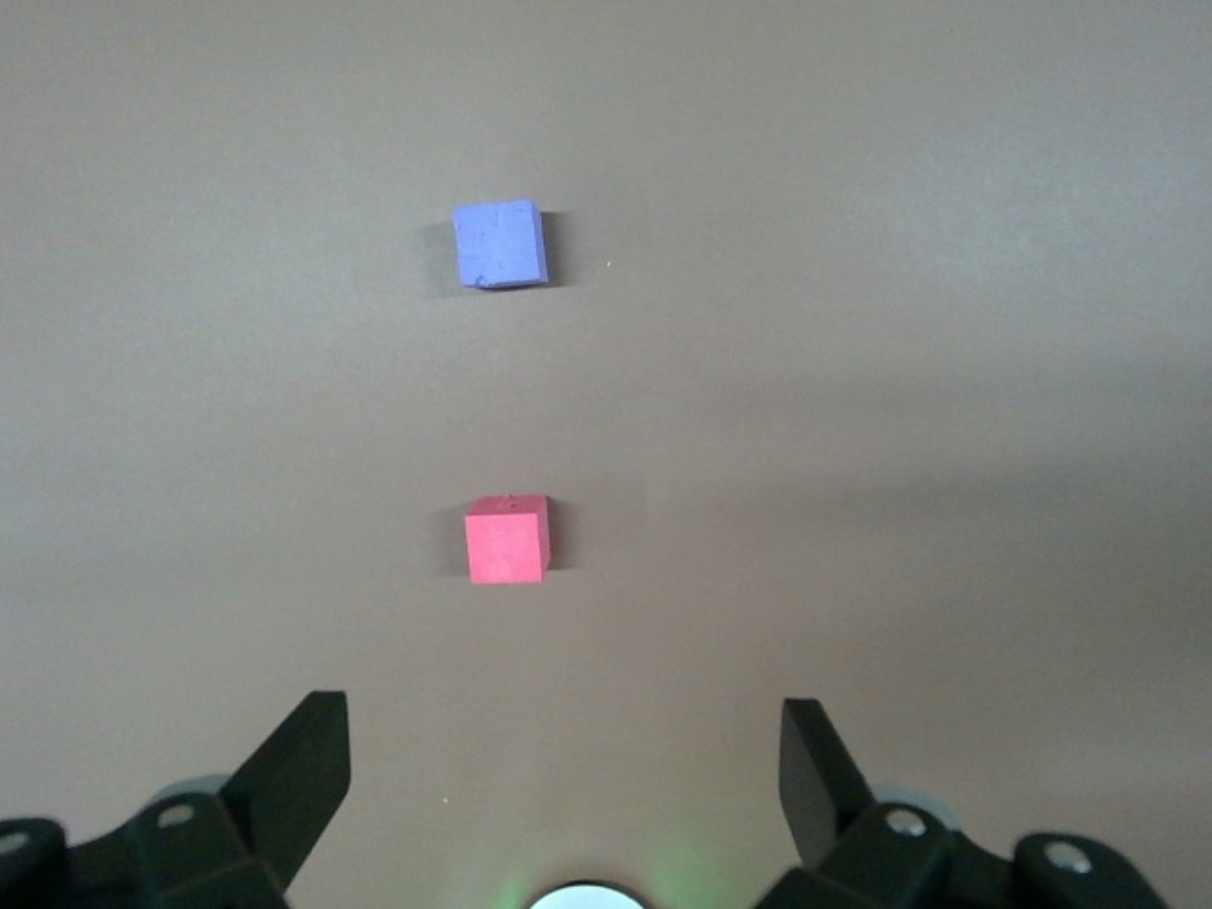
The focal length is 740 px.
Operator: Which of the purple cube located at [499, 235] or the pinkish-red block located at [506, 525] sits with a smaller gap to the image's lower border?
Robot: the pinkish-red block
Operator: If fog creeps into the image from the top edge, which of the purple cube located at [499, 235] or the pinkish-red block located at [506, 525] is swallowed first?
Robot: the purple cube
